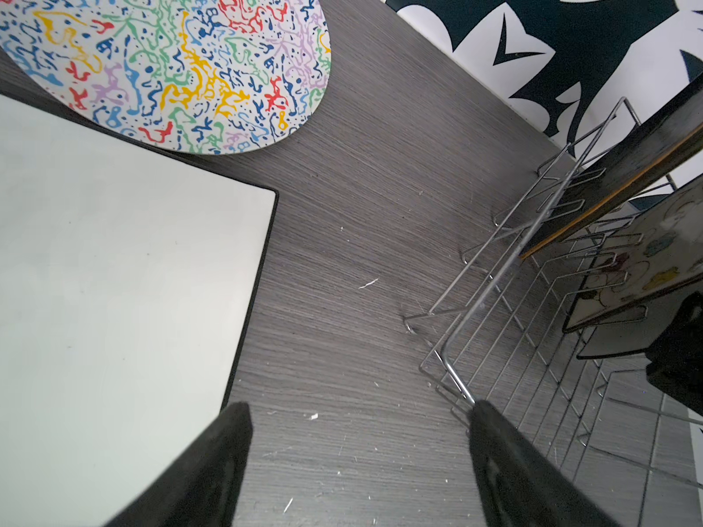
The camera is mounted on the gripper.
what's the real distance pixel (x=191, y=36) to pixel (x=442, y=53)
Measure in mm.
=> 319 mm.
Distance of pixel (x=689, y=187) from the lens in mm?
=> 357 mm.
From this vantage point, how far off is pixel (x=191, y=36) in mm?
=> 244 mm.
